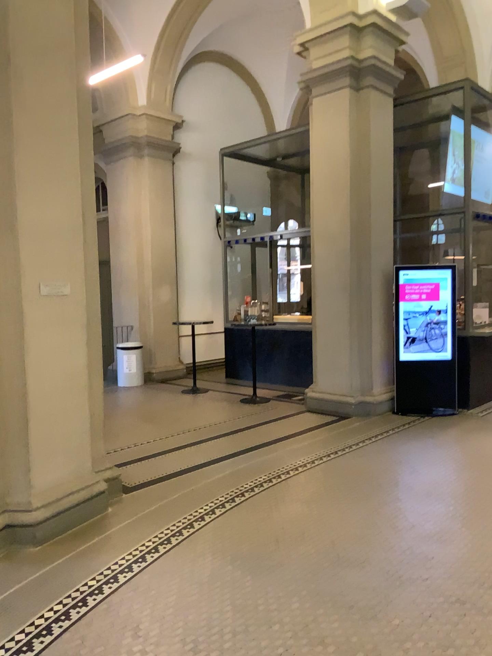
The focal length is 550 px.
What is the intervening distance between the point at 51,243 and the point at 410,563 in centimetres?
290

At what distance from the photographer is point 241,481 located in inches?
172

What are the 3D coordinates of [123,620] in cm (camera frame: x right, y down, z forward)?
(-57, 140, 255)

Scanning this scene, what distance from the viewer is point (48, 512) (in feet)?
11.2

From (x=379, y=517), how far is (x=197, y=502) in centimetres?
128

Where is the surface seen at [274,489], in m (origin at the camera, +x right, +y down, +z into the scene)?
(0.22, 1.30, 4.19)

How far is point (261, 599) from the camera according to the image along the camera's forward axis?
269 centimetres

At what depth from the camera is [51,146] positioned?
356 centimetres

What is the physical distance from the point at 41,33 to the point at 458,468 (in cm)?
448

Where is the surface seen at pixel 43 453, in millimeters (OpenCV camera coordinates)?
(-1300, 857, 3518)

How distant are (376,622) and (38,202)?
3036 mm

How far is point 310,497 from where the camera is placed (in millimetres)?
4008

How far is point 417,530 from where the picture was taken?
11.2ft

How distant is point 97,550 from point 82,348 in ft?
4.25

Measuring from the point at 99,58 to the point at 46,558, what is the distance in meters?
3.46

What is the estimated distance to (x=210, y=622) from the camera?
98.6 inches

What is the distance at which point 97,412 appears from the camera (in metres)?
3.89

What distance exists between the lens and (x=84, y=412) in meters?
3.78
